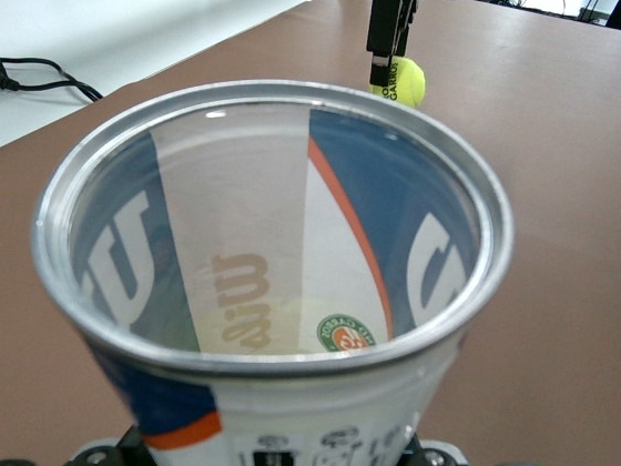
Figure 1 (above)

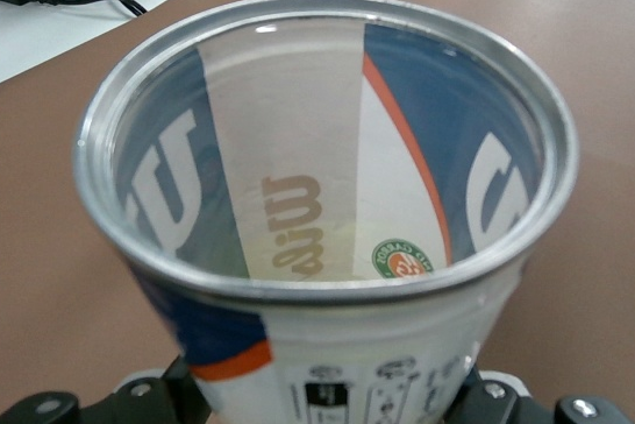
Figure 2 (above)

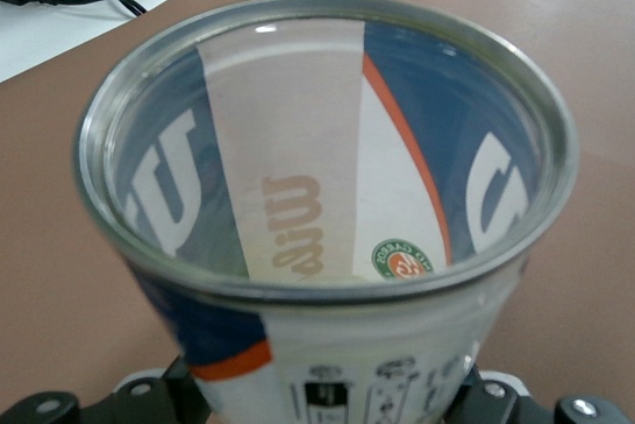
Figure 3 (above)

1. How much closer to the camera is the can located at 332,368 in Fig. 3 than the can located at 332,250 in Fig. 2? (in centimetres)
9.9
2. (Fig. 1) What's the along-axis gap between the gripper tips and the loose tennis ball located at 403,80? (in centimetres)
34.9
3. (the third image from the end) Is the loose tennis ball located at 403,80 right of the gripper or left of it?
right
